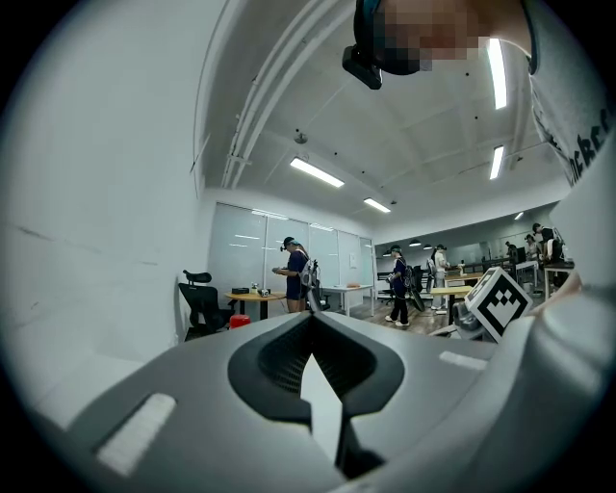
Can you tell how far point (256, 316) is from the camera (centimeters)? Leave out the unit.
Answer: 256
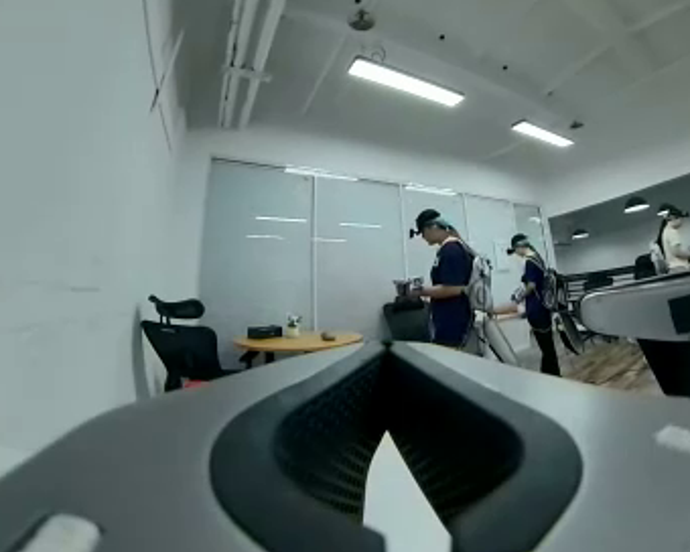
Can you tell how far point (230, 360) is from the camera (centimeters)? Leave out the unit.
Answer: 276
